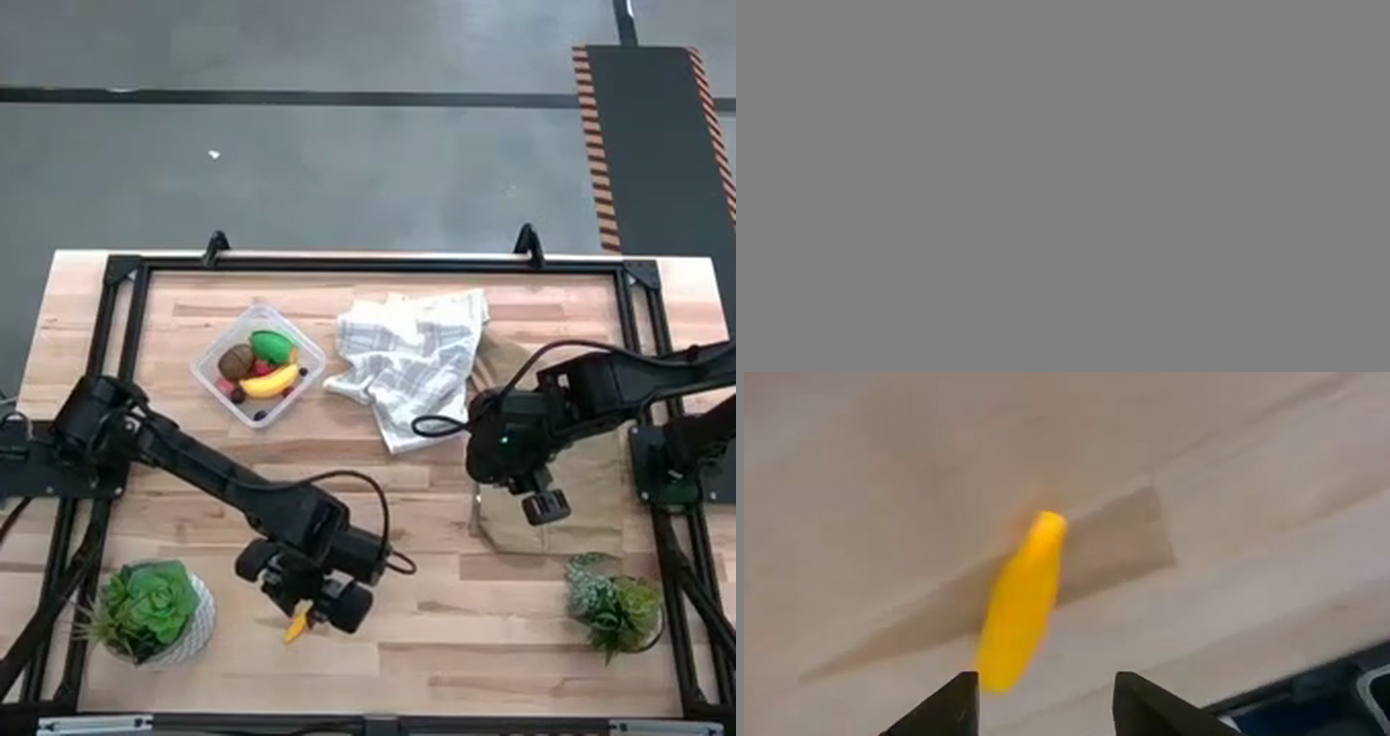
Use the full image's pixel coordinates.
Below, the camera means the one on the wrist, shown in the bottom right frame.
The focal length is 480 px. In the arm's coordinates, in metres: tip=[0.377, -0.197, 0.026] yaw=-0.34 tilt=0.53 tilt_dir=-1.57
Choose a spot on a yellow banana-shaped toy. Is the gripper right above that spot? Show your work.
Yellow banana-shaped toy: pixel (1023, 605)
Going straight down, the gripper lands at: (1031, 614)
Offset right in the picture ≈ -0.002 m
Offset up in the picture ≈ 0.002 m
Picture right, in the arm's axes = (cos(yaw), sin(yaw)) = (cos(-0.34), sin(-0.34)) = (0.943, -0.333)
Picture up, in the arm's axes = (-sin(yaw), cos(yaw)) = (0.333, 0.943)
Move = offset right × picture right + offset up × picture up = -0.002 × (0.943, -0.333) + 0.002 × (0.333, 0.943) = (-0.001, 0.003) m
Target = tip + move = (0.377, -0.197) + (-0.001, 0.003) = (0.376, -0.194) m
Length of the move = √((-0.001)² + 0.003²) = 0.003 m
Lined up (within 0.02 m)? 0.003 < 0.02, so yes
